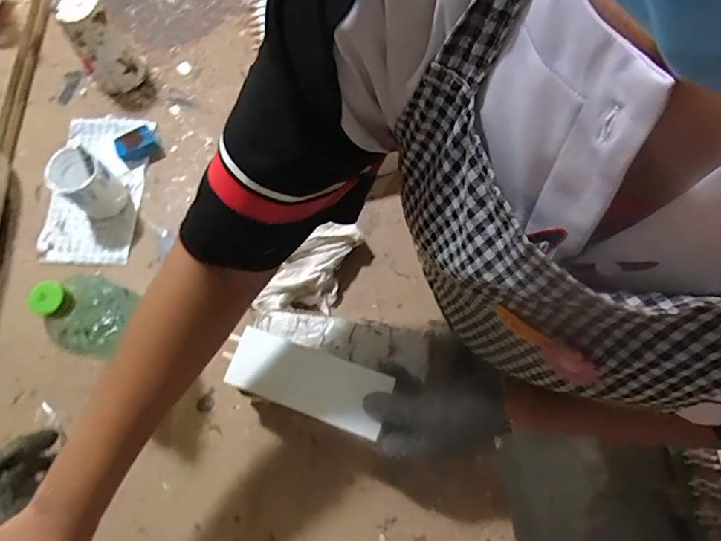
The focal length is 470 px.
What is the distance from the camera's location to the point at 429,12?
0.759 ft

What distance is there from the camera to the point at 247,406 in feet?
1.887

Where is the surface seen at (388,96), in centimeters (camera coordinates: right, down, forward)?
(1.7, -10.3, 28.1)

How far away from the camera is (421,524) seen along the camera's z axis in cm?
52.5

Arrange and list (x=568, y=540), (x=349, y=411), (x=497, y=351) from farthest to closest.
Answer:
(x=568, y=540) → (x=349, y=411) → (x=497, y=351)

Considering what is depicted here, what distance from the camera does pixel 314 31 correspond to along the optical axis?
24.7cm

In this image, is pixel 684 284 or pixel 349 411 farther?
pixel 349 411

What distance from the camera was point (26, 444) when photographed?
0.513m

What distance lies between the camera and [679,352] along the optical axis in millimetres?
253

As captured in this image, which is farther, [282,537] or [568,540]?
[568,540]

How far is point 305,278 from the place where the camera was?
583 mm

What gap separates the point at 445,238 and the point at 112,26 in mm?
636

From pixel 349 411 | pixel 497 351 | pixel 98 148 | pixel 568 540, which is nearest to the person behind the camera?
pixel 497 351

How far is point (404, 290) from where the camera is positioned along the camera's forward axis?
614 mm

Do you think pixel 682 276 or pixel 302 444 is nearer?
pixel 682 276

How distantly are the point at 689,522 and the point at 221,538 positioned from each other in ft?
4.550

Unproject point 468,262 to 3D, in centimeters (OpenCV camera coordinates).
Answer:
(6.5, -0.5, 28.5)

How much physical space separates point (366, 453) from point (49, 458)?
1.182ft

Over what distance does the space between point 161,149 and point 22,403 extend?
385 millimetres

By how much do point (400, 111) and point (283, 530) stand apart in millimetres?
463

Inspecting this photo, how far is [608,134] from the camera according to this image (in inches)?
7.56

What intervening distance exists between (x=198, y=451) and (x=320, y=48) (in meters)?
0.480

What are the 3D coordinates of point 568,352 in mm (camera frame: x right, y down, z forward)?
(133, 52, 303)
